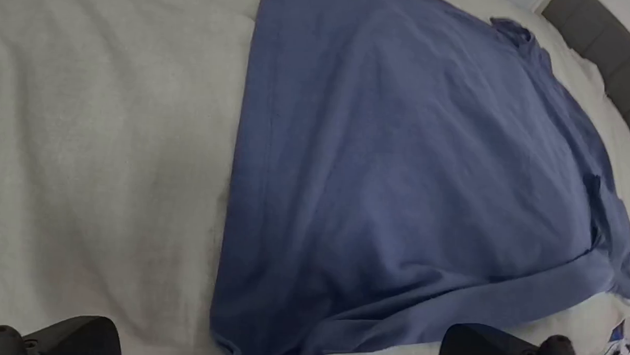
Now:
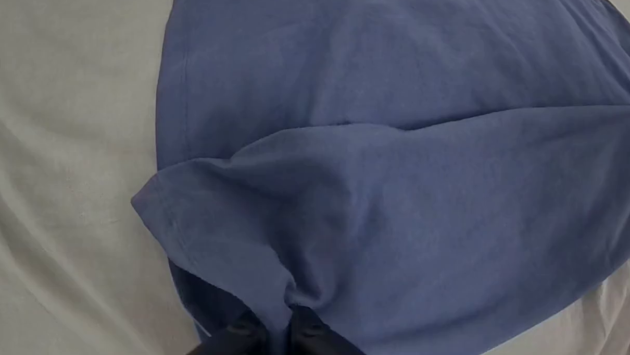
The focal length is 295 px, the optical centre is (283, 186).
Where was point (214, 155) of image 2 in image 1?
[294, 31]
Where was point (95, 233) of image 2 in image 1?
[192, 38]
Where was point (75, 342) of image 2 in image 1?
[135, 91]
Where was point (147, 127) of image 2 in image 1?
[248, 7]
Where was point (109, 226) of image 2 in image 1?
[206, 38]
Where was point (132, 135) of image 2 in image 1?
[237, 7]
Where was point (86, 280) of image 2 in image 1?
[171, 58]
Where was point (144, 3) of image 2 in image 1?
out of view
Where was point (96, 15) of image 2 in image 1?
out of view
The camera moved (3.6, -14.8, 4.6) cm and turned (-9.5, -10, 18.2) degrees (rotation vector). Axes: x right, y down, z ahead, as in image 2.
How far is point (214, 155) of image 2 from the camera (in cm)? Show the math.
Same point in image 1: (294, 31)
Lens distortion: too large to triangulate
Estimated depth ≈ 15.2 cm
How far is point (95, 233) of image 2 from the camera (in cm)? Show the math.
Same point in image 1: (192, 38)
Lens distortion: too large to triangulate
Estimated depth ≈ 14.5 cm
